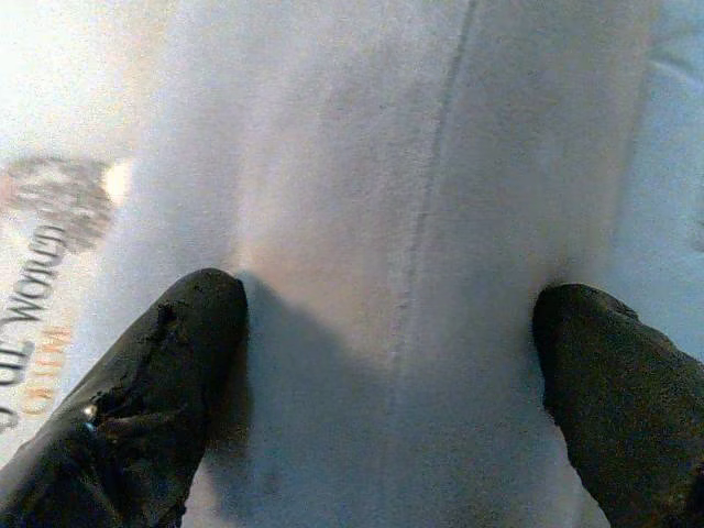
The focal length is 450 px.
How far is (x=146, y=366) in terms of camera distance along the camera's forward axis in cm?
6.4

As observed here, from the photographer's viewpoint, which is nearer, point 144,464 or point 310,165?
point 144,464

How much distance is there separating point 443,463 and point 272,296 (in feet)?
0.147

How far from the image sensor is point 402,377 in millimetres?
77

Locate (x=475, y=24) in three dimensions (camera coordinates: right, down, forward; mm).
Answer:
(21, -40, 75)

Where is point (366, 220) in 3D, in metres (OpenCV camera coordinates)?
(0.003, -0.007, 0.079)

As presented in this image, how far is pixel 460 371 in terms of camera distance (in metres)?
0.080

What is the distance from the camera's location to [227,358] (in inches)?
3.18

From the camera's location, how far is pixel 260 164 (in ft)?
0.320

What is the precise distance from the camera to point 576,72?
0.090m

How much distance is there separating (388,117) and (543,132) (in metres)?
0.031

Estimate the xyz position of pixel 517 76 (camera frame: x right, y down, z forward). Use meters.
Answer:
(0.029, -0.032, 0.078)

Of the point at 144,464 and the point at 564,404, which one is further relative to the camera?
the point at 564,404

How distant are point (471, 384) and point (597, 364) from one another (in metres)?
0.022

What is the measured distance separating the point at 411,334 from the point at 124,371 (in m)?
0.045

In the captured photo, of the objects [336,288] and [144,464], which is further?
[336,288]

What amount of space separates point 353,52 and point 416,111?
0.019 meters

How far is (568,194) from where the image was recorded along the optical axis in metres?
0.092

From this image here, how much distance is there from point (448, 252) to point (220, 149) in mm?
63

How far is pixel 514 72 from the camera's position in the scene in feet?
0.255

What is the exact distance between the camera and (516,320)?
0.088m
